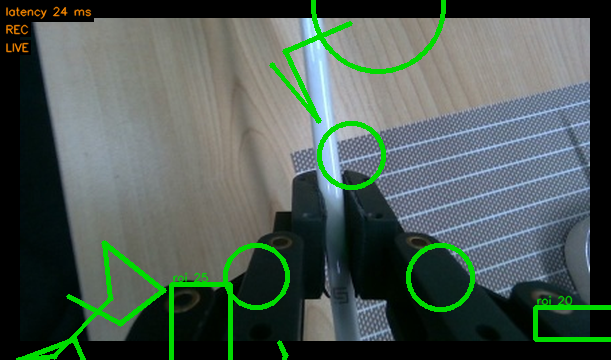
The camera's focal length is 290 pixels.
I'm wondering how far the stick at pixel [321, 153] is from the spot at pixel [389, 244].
3.4 cm.
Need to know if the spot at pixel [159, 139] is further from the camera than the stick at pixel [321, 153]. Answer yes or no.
Yes.
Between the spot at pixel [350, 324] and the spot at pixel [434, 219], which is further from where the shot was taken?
The spot at pixel [434, 219].
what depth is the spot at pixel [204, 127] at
16.1 cm.
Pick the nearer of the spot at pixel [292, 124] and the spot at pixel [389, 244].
The spot at pixel [389, 244].
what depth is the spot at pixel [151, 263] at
14.4 cm.
